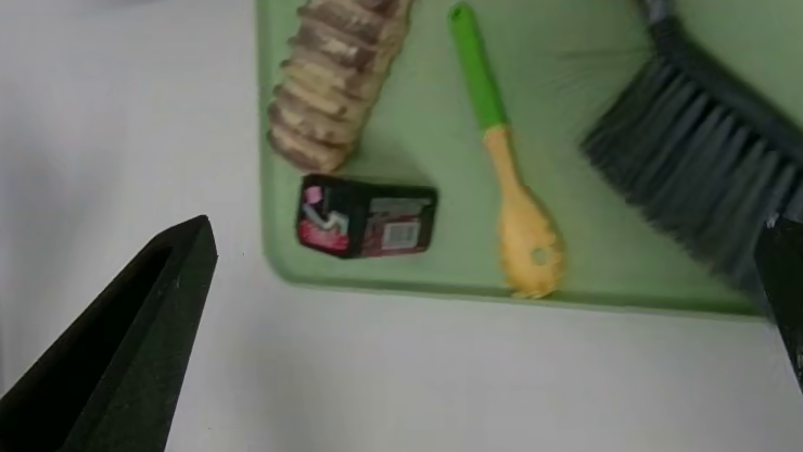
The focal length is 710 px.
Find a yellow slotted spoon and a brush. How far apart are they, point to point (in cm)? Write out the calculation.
Yellow slotted spoon: pixel (530, 246), depth ≈ 39.3 cm
Brush: pixel (699, 151), depth ≈ 31.1 cm
Gap in the image plane ≈ 7.4 cm
Depth gap = 39.3 - 31.1 = 8.2 cm
Distance = sqrt(gap in the image plane^2 + depth gap^2) = sqrt(7.4^2 + 8.2^2) = 11.0 cm
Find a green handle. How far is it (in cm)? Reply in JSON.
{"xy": [486, 102], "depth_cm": 40.2}
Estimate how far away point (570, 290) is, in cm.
39.5
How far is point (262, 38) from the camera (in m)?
0.52
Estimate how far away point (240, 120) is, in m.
0.54
